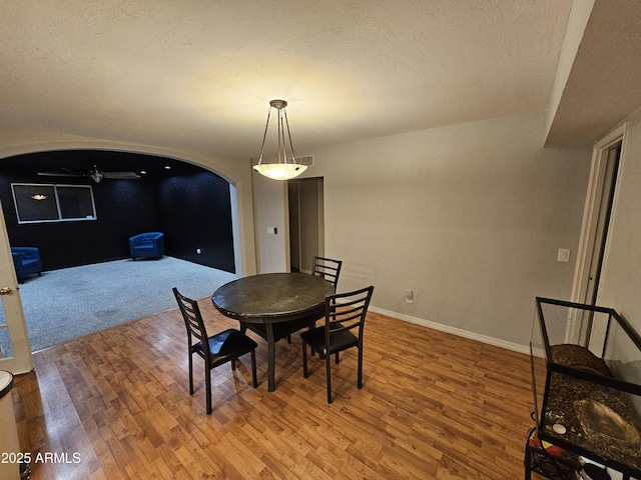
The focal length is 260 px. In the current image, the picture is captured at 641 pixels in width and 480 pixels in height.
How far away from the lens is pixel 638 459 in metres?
0.83

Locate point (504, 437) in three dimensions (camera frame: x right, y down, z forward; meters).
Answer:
(1.24, 1.33, 1.74)

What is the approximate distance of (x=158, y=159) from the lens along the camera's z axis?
4.95 m

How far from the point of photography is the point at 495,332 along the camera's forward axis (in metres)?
2.80

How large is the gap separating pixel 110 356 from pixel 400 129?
407 centimetres

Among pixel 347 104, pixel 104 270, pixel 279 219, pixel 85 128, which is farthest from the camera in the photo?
pixel 104 270

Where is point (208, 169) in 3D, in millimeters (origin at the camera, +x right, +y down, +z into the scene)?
(-1906, -1205, 4414)

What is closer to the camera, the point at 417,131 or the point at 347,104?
the point at 347,104

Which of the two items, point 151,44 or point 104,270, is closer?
point 151,44

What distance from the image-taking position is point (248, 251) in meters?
5.08

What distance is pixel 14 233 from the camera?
19.6 feet

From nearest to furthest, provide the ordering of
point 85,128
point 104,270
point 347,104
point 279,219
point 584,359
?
point 584,359 → point 347,104 → point 85,128 → point 279,219 → point 104,270

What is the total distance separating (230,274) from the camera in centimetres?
597

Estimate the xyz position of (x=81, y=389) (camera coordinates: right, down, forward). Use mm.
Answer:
(-2119, 1328, 2295)

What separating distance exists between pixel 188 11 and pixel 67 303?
533 centimetres

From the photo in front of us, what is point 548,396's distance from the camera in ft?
3.32

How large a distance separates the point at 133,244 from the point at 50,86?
264 inches

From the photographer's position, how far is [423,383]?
2.27 m

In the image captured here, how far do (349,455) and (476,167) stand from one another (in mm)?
2796

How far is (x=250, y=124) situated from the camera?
2.69 metres

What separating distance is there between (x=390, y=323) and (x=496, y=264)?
1.42 m

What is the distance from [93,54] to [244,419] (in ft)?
8.12

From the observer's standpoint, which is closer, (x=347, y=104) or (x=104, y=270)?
(x=347, y=104)
